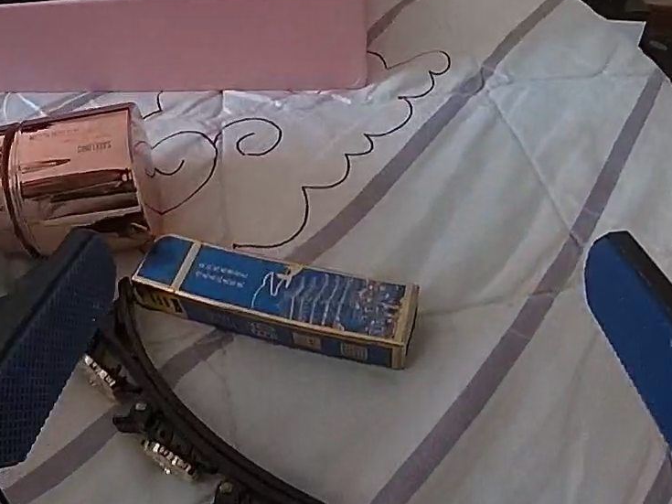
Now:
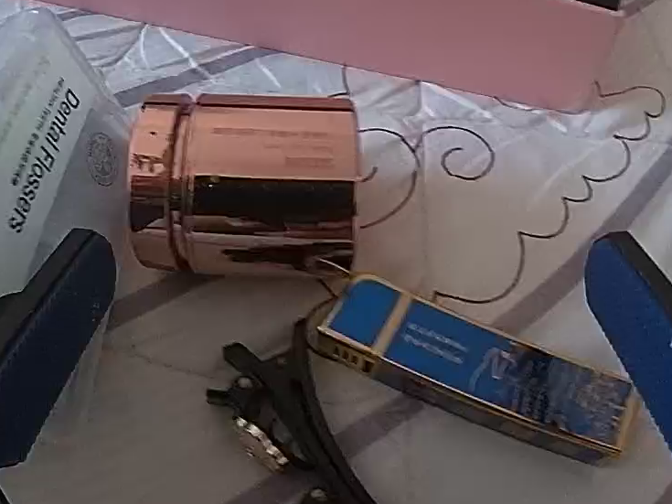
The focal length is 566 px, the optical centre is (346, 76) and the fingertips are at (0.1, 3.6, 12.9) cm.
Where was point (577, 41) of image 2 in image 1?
[333, 23]
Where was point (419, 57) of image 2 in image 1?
[214, 69]
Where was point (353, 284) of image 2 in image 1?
[155, 242]
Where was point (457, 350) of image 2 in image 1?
[239, 277]
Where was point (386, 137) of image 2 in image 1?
[190, 137]
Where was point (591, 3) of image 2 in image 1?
out of view
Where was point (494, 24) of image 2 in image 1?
[261, 26]
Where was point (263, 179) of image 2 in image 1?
[68, 174]
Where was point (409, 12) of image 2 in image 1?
[192, 33]
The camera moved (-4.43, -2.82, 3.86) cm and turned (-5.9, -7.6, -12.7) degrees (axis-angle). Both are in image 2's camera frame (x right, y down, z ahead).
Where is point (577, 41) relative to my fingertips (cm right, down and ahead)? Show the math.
In image 1: (333, 23)
Lens distortion: too large to triangulate
Estimated depth ≈ 17.2 cm
Right of the camera ≈ 7.5 cm
Down from the camera ≈ -1.1 cm
From the fingertips = (right, down, depth) - fingertips = (7.5, -1.1, 17.2) - (0.1, 3.6, 12.9) = (7.4, -4.7, 4.3) cm
Between the fingers? no
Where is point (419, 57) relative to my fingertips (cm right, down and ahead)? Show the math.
In image 1: (214, 69)
Lens distortion: small
With the camera's turn undone = (214, 69) rotated by (5.9, 7.6, 12.7) degrees = (301, -9)
Shift in x = 301 - 419 = -118 px
Pixels from centre = 301 - 346 = -45 px
Depth = (focal length * move right - pixels from centre * move ahead) / shift = (566 * (-4.43) - (-45) * 3.86) / (-118) = (-2507.38 - (-173.7)) / (-118) = -2333.68 / (-118) = 19.8 cm
Right of the camera = (x - centre x) * depth / focal length = (419 - 346) * 19.8 / 566 = 2.6 cm
Down from the camera = (y - centre y) * depth / focal length = (57 - 76) * 19.8 / 566 = -0.7 cm
From the fingertips = (right, down, depth) - fingertips = (2.6, -0.7, 19.8) - (0.1, 3.6, 12.9) = (2.5, -4.3, 6.9) cm
Between the fingers? no
